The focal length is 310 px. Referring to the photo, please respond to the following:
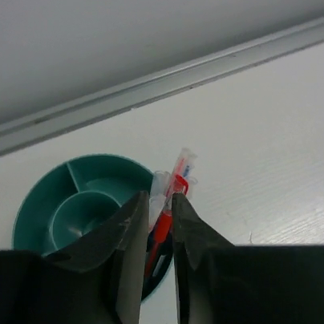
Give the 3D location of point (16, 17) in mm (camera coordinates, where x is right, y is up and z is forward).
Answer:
(-154, 153, 334)

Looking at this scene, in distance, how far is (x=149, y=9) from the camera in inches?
15.36

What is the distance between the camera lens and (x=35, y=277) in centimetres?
4.0

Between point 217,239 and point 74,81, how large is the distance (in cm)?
41.0

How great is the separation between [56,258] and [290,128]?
0.40m

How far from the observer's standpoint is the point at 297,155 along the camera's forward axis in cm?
40.1

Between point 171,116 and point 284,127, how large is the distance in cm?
15.3

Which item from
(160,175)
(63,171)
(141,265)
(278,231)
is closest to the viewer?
(141,265)

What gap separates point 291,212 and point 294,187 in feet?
0.11

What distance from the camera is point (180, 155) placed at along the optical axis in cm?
40.5

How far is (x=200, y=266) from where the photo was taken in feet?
0.14

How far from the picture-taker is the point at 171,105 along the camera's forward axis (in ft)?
1.41

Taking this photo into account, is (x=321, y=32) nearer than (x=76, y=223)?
No

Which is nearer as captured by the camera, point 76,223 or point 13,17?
point 76,223

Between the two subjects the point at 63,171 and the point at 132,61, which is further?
the point at 132,61

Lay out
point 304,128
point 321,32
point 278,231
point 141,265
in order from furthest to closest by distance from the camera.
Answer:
point 321,32, point 304,128, point 278,231, point 141,265

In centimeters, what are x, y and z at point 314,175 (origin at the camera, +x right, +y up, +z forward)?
(19.3, -1.7, 39.1)

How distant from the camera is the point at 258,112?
0.42 m

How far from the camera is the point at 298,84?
438 millimetres

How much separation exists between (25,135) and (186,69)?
0.25 meters

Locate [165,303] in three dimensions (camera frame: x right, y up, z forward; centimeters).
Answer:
(0.4, -15.7, 34.4)

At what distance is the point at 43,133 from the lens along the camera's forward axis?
17.13 inches
